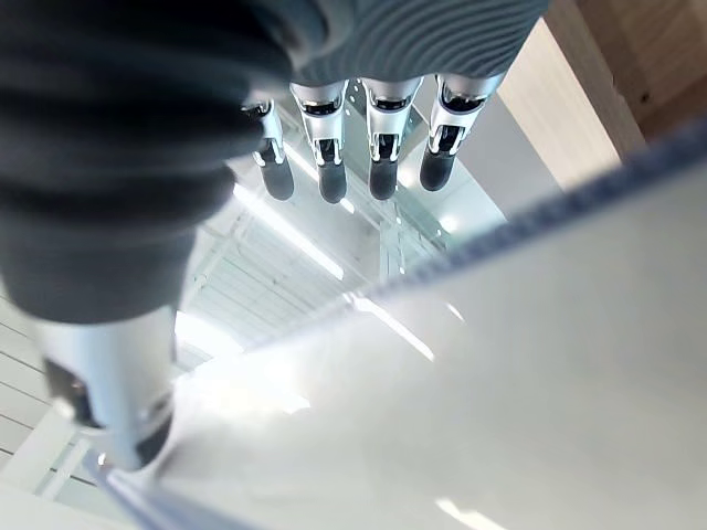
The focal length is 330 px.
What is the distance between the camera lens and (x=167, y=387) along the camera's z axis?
3.79 inches

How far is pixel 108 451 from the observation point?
0.098 meters

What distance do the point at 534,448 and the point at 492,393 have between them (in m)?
0.031

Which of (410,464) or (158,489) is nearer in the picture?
(158,489)

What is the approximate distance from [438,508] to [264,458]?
3.73 inches

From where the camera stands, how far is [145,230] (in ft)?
0.206

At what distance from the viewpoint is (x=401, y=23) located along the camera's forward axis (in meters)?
0.066

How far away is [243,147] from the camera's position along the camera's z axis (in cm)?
6.5

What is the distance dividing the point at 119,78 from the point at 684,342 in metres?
0.233

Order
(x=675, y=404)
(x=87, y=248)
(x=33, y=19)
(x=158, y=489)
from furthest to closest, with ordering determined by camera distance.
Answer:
(x=675, y=404) > (x=158, y=489) > (x=87, y=248) > (x=33, y=19)

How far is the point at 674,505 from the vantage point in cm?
13.0

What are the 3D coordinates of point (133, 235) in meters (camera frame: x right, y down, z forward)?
(-0.039, -0.008, 0.062)

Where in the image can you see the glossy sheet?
(497, 385)

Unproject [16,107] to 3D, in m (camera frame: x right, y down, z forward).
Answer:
(-0.045, -0.023, 0.046)

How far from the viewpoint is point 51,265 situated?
7.3 centimetres

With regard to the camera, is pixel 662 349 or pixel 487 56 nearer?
pixel 487 56

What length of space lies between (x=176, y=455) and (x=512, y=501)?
0.157 m

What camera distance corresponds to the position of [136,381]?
9.7cm
